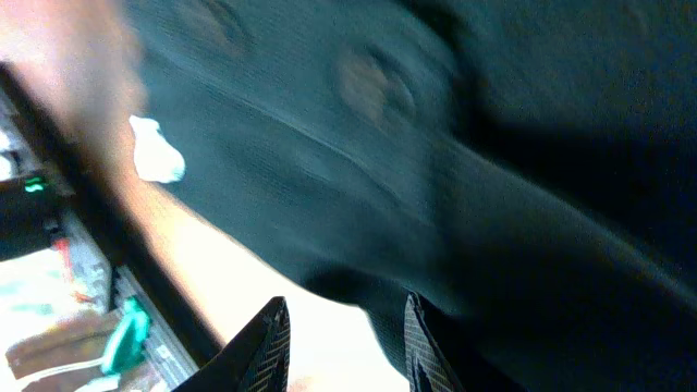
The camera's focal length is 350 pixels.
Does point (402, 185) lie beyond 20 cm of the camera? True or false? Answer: False
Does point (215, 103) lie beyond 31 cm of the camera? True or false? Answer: False
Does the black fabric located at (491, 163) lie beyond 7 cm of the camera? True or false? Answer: True
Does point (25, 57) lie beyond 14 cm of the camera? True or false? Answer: True
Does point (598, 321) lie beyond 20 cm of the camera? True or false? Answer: False
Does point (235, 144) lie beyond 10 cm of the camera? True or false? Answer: True
